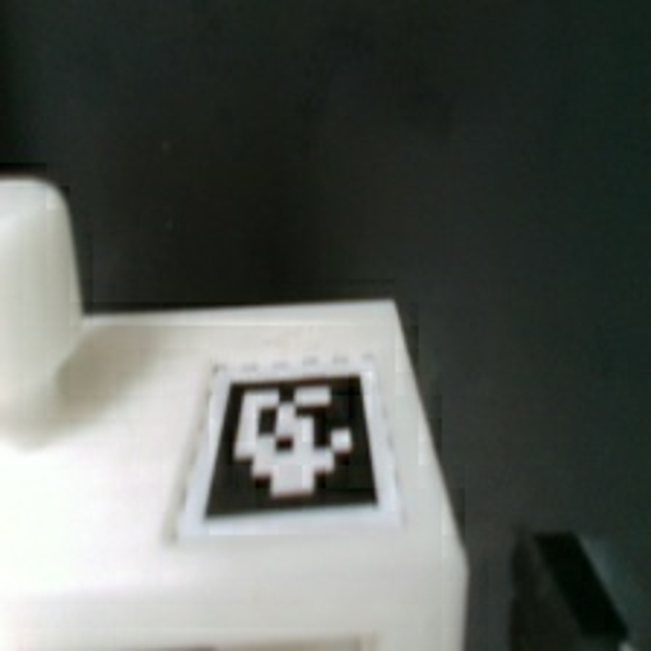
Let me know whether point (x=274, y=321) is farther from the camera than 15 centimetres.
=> nope
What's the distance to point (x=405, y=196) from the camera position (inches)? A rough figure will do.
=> I'd say 5 inches.
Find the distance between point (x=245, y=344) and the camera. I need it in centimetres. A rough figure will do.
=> Depth: 7 centimetres.
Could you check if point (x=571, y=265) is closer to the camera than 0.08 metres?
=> nope
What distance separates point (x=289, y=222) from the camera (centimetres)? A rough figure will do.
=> 13 centimetres from the camera.
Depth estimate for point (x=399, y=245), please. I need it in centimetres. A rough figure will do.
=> Around 13 centimetres.
